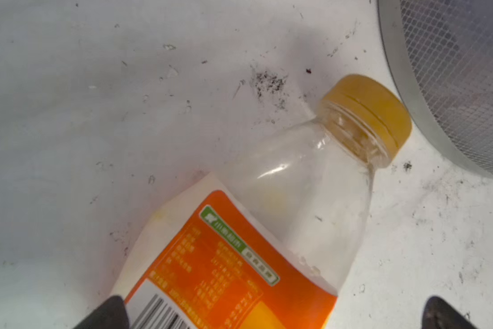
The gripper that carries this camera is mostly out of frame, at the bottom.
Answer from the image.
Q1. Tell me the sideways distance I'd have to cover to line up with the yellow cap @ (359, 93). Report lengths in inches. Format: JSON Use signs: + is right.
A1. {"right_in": 1.4}

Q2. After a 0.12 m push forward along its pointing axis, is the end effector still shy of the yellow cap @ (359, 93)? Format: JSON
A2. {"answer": false}

